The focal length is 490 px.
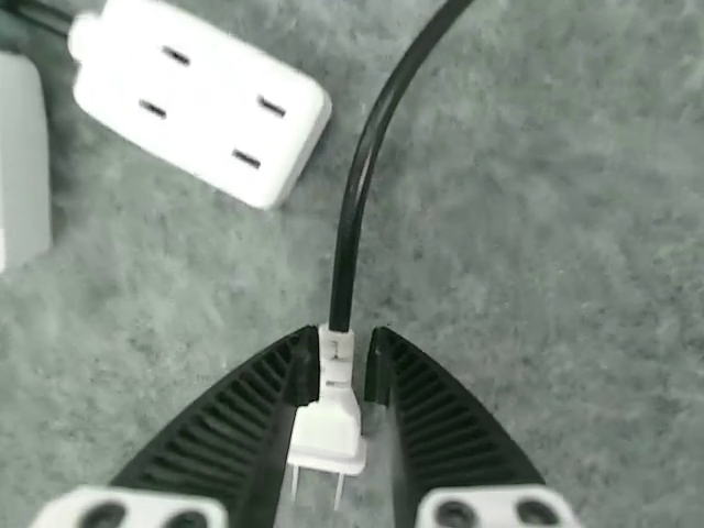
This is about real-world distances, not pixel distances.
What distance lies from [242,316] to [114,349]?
3.7 centimetres

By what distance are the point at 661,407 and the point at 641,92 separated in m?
0.09

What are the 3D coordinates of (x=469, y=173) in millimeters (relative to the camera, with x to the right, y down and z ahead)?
(27, -23, 126)

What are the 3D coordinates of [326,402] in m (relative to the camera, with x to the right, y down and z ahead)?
(-0.010, 0.036, 0.129)

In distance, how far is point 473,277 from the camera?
0.433 feet

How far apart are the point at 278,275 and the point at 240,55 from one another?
5.5 cm

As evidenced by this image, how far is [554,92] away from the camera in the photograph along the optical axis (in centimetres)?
12.1

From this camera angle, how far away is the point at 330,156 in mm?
125

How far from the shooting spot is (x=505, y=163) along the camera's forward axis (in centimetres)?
12.5

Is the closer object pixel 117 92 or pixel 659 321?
pixel 117 92

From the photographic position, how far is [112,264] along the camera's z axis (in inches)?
5.17

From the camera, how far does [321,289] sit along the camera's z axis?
0.13 meters

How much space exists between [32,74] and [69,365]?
0.08m

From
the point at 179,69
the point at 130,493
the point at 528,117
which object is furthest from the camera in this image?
the point at 528,117

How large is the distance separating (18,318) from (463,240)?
12.2 centimetres

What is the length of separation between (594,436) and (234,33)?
0.14 m

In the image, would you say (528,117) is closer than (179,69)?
No

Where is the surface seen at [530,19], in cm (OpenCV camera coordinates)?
(4.0, -5.8, 11.8)

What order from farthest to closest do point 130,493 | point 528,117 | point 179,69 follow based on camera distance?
1. point 528,117
2. point 179,69
3. point 130,493

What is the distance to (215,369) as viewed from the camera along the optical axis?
13.8 cm

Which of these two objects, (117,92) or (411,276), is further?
(411,276)

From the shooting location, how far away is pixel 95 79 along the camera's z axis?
104 millimetres

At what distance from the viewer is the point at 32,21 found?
117mm
